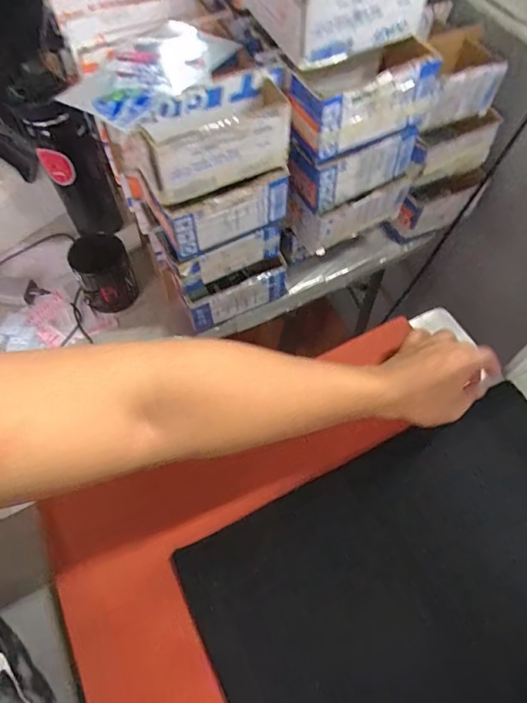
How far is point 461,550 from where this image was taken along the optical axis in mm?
442

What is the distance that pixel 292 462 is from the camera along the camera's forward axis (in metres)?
0.463

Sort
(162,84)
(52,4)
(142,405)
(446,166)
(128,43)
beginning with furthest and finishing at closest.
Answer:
(446,166)
(52,4)
(128,43)
(162,84)
(142,405)

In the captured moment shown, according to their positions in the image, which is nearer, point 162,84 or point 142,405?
point 142,405

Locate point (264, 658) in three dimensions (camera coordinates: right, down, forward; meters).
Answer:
(0.001, 0.284, 0.421)

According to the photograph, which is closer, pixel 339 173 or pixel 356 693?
pixel 356 693

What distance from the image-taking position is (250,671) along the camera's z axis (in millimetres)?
416

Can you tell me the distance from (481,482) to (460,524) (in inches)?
1.86

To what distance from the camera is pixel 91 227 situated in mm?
822

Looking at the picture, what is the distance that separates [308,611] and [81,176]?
26.99 inches

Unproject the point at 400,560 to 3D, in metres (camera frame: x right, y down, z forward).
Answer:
(0.134, 0.206, 0.447)

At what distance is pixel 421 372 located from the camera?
41.6 centimetres

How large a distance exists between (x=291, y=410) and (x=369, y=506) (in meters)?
0.183

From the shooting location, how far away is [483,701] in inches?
15.32

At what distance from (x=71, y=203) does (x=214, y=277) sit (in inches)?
13.19

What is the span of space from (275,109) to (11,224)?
536 millimetres

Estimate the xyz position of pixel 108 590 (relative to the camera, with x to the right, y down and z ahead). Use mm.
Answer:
(-146, 224, 426)

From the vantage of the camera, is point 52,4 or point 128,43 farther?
point 52,4

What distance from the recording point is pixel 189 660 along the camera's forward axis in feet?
1.359

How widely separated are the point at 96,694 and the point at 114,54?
2.045 ft

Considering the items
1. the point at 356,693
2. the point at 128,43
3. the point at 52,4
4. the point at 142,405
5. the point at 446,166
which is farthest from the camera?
the point at 446,166

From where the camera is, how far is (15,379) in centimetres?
23.5

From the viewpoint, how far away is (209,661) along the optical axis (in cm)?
41.6
